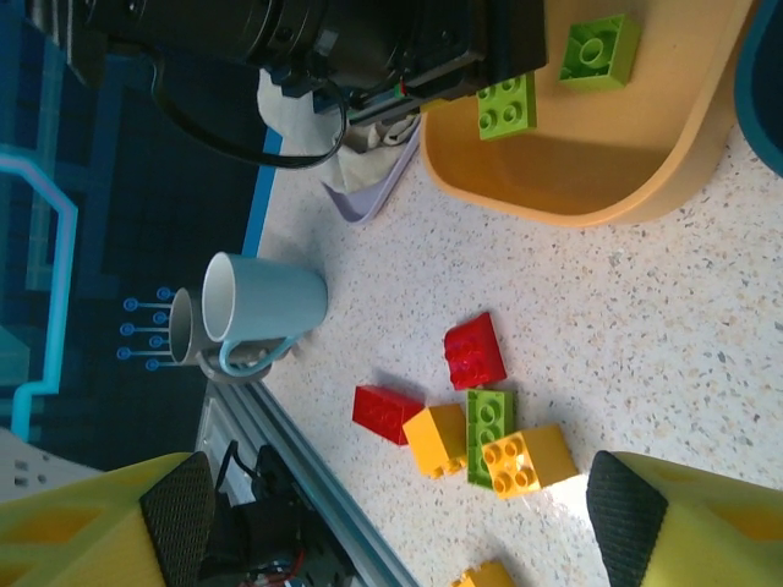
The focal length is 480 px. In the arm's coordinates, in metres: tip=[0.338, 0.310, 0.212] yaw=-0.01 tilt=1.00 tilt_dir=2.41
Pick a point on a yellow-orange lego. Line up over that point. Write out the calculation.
Yellow-orange lego: pixel (531, 459)
Where the gripper would land: (725, 406)
Gap right in the image ~ -0.084 m
Gap up in the image ~ -0.031 m
Image right, in the arm's axes = (cos(yaw), sin(yaw)) = (cos(-0.01), sin(-0.01)) = (1.000, -0.010)
Image up, in the arm's axes = (-sin(yaw), cos(yaw)) = (0.010, 1.000)
Move = gap right * image right + gap up * image up = -0.084 * (1.000, -0.010) + (-0.031) * (0.010, 1.000) = (-0.084, -0.030) m
Target = tip + move = (0.338, 0.310) + (-0.084, -0.030) = (0.254, 0.280) m
Length of the move = sqrt((-0.084)**2 + (-0.030)**2) = 0.089 m
Lined up before the move (within 0.02 m)? 0.089 >= 0.02, so no
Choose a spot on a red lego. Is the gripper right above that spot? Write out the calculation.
Red lego: pixel (474, 357)
Where the gripper would land: (725, 406)
Gap right in the image ~ -0.137 m
Gap up in the image ~ 0.025 m
Image right, in the arm's axes = (cos(yaw), sin(yaw)) = (cos(-0.01), sin(-0.01)) = (1.000, -0.010)
Image up, in the arm's axes = (-sin(yaw), cos(yaw)) = (0.010, 1.000)
Move = gap right * image right + gap up * image up = -0.137 * (1.000, -0.010) + 0.025 * (0.010, 1.000) = (-0.137, 0.026) m
Target = tip + move = (0.338, 0.310) + (-0.137, 0.026) = (0.201, 0.336) m
Length of the move = sqrt((-0.137)**2 + 0.026**2) = 0.139 m
Lined up (within 0.02 m)? 0.139 >= 0.02, so no
